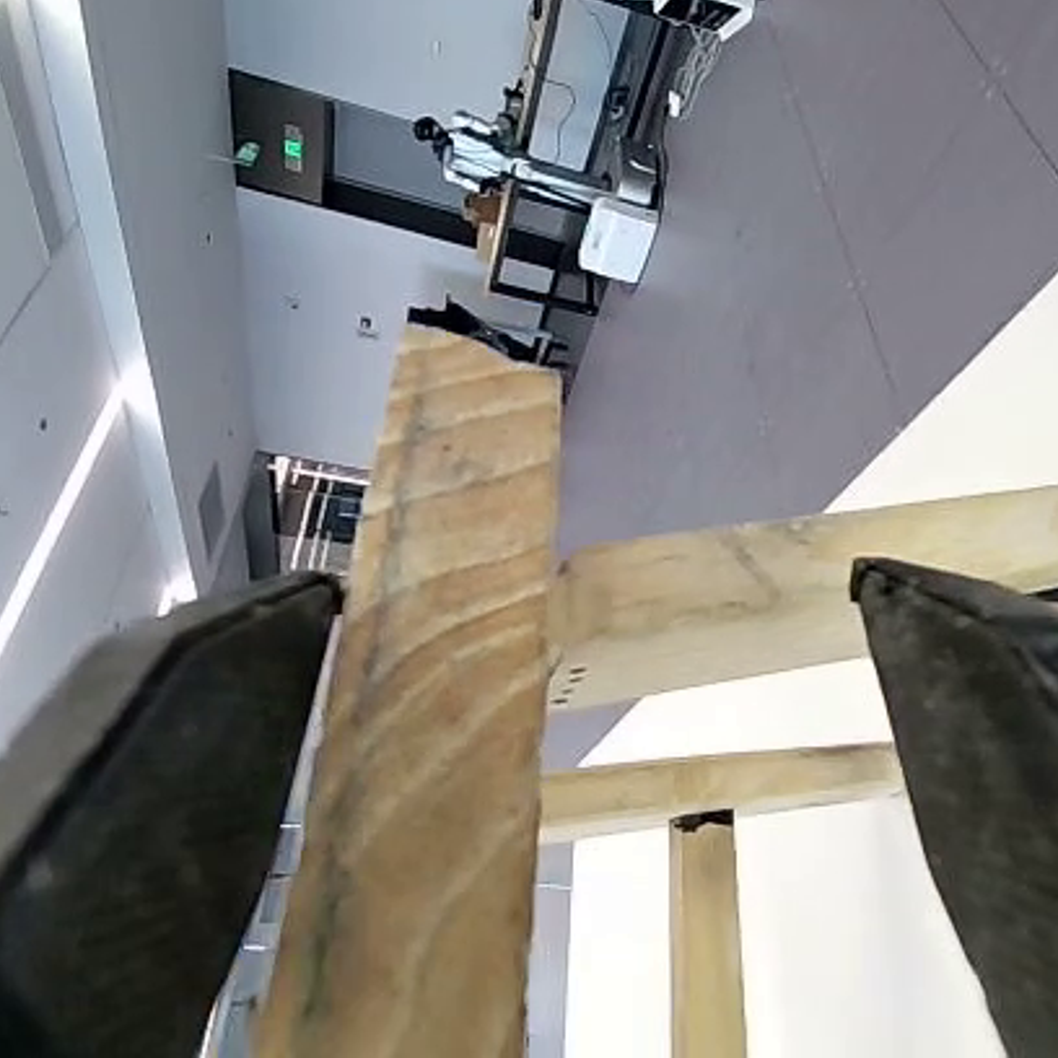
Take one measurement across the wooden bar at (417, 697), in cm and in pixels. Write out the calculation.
Real span ≈ 2.2 cm
Edges: (333, 692), (543, 706)
Apparent span = √((543 − 333)² + (706 − 692)²) = 210 px
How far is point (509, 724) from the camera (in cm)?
8.5
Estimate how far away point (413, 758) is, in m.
0.081
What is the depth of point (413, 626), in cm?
9.0
